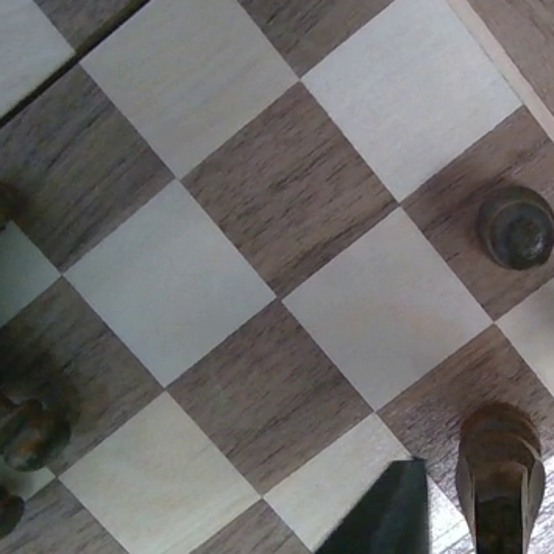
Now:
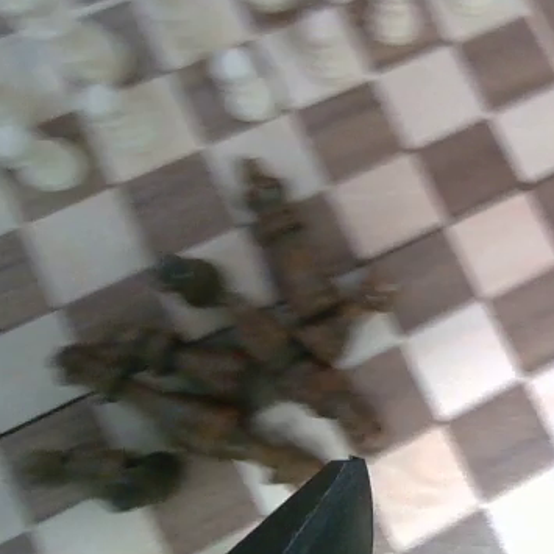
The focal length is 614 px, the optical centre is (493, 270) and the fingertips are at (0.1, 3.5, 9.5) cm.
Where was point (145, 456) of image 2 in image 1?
out of view
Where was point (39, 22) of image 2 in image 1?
out of view
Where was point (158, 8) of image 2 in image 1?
out of view
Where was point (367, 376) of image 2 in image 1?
[24, 342]
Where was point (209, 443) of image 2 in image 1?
out of view
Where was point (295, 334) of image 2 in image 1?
out of view
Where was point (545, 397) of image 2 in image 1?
[314, 321]
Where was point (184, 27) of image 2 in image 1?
out of view
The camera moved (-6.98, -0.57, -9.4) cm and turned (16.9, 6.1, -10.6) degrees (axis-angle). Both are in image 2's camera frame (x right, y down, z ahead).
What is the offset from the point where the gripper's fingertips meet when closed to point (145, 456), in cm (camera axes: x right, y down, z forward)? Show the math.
Same point in image 1: out of view, so can't triangulate
Depth by eye ≈ 18.2 cm
Right of the camera = (x - centre x) × depth / focal length = (145 - 493) × 18.2 / 614 = -10.3 cm
Down from the camera = (y - centre y) × depth / focal length = (456 - 270) × 18.2 / 614 = 5.5 cm
From the fingertips = (right, down, depth) - fingertips = (-10.3, 5.5, 18.2) - (0.1, 3.5, 9.5) = (-10.4, 2.0, 8.7) cm
Between the fingers? no
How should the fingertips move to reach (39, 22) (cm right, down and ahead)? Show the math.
Same point in image 1: out of view, so can't triangulate
Depth by eye ≈ 16.9 cm
Right of the camera ≈ -12.7 cm
Down from the camera ≈ -6.9 cm
From the fingertips = (right, down, depth) - fingertips = (-12.7, -6.9, 16.9) - (0.1, 3.5, 9.5) = (-12.8, -10.4, 7.4) cm
Between the fingers? no
